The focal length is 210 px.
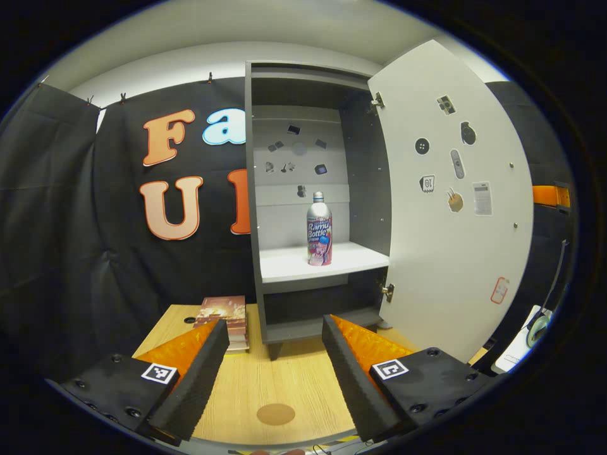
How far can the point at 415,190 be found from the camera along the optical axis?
41.8 cm

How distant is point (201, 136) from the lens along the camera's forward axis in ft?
2.608

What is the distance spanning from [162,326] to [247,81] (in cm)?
101.4

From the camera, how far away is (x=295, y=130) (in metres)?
0.703

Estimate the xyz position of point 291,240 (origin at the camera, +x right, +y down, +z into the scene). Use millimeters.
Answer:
(-42, 54, 749)

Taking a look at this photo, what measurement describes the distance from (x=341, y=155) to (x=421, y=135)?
427 mm

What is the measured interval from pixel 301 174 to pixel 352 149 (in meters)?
0.222

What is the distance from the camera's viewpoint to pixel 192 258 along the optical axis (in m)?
0.841

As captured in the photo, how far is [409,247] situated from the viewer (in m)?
0.452

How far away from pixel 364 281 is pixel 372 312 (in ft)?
0.456

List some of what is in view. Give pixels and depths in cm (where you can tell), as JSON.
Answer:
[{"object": "pale door", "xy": [456, 208]}, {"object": "wooden table", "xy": [272, 379], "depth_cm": 41.6}, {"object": "grey cabinet", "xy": [254, 189], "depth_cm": 39.8}, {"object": "silver bottle", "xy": [320, 229], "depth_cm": 49.7}, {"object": "round brown coaster", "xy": [275, 414]}]

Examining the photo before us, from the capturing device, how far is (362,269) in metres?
0.495

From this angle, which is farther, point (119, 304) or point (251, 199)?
point (119, 304)

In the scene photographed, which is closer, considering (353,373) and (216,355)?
(353,373)

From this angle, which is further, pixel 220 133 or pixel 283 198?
pixel 220 133

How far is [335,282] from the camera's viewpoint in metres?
0.794

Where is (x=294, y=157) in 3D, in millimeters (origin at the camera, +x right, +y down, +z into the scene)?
(-28, -293, 718)

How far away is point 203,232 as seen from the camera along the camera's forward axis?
84.2cm
